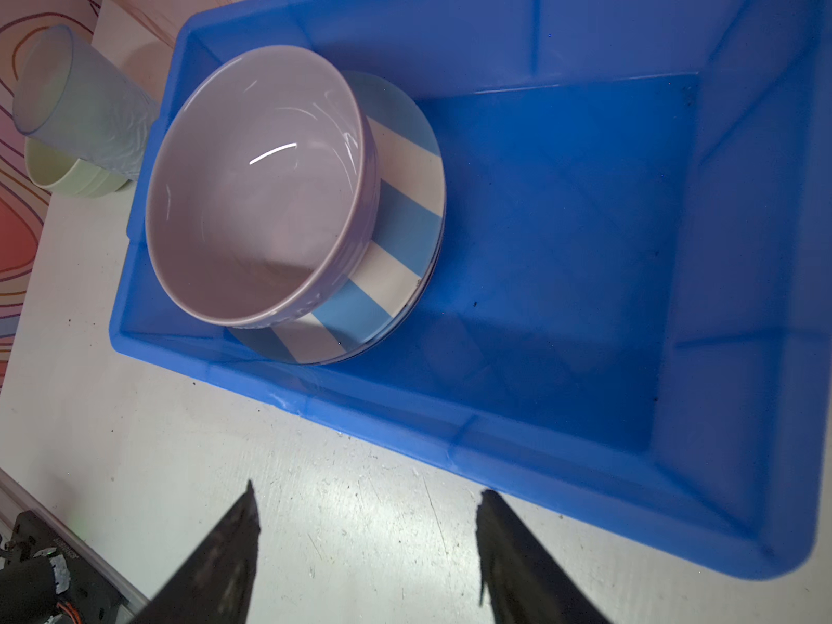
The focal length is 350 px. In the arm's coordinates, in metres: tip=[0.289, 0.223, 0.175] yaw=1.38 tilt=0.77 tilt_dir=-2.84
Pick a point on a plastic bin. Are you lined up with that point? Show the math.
Plastic bin: pixel (604, 367)
Spot straight below the gripper: (426, 461)
Offset right in the picture ≈ 0.086 m
Offset up in the picture ≈ 0.039 m
Picture right, in the arm's axes = (cos(yaw), sin(yaw)) = (cos(1.38), sin(1.38)) = (0.190, 0.982)
Picture up, in the arm's axes = (-sin(yaw), cos(yaw)) = (-0.982, 0.190)
Move = offset right × picture right + offset up × picture up = 0.086 × (0.190, 0.982) + 0.039 × (-0.982, 0.190) = (-0.022, 0.092) m
Goal = tip + move = (0.289, 0.223) + (-0.022, 0.092) = (0.267, 0.315) m
Length of the move = √((-0.022)² + 0.092²) = 0.095 m
Lined up (within 0.02 m)? 0.095 ≥ 0.02, so no
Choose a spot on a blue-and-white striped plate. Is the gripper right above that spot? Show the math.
Blue-and-white striped plate: pixel (362, 313)
Spot straight below the gripper: (426, 461)
Offset right in the picture ≈ -0.053 m
Offset up in the picture ≈ 0.073 m
Picture right, in the arm's axes = (cos(yaw), sin(yaw)) = (cos(1.38), sin(1.38)) = (0.190, 0.982)
Picture up, in the arm's axes = (-sin(yaw), cos(yaw)) = (-0.982, 0.190)
Move = offset right × picture right + offset up × picture up = -0.053 × (0.190, 0.982) + 0.073 × (-0.982, 0.190) = (-0.082, -0.038) m
Goal = tip + move = (0.289, 0.223) + (-0.082, -0.038) = (0.207, 0.185) m
Length of the move = √((-0.082)² + (-0.038)²) = 0.090 m
Lined up (within 0.02 m)? 0.090 ≥ 0.02, so no
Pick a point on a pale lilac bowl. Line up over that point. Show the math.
Pale lilac bowl: pixel (264, 185)
Spot straight below the gripper: (426, 461)
Offset right in the picture ≈ -0.124 m
Offset up in the picture ≈ 0.167 m
Picture right, in the arm's axes = (cos(yaw), sin(yaw)) = (cos(1.38), sin(1.38)) = (0.190, 0.982)
Picture up, in the arm's axes = (-sin(yaw), cos(yaw)) = (-0.982, 0.190)
Move = offset right × picture right + offset up × picture up = -0.124 × (0.190, 0.982) + 0.167 × (-0.982, 0.190) = (-0.188, -0.090) m
Goal = tip + move = (0.289, 0.223) + (-0.188, -0.090) = (0.101, 0.133) m
Length of the move = √((-0.188)² + (-0.090)²) = 0.208 m
Lined up to begin with (within 0.02 m)? 0.208 ≥ 0.02, so no
